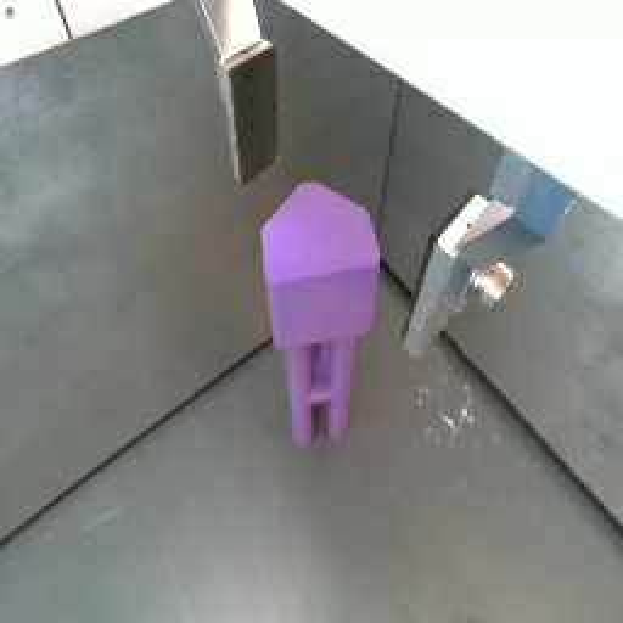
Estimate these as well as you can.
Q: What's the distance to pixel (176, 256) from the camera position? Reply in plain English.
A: Maybe 29.2 cm.
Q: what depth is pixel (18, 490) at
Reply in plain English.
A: Looks like 26.0 cm.
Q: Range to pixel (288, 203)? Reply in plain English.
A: Maybe 19.1 cm.
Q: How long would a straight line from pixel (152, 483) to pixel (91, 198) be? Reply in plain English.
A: About 16.0 cm.
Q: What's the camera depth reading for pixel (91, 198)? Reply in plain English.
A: Looks like 26.7 cm.
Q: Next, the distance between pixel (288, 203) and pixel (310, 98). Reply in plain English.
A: It's about 16.9 cm.
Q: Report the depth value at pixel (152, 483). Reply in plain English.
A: Estimated at 28.0 cm.
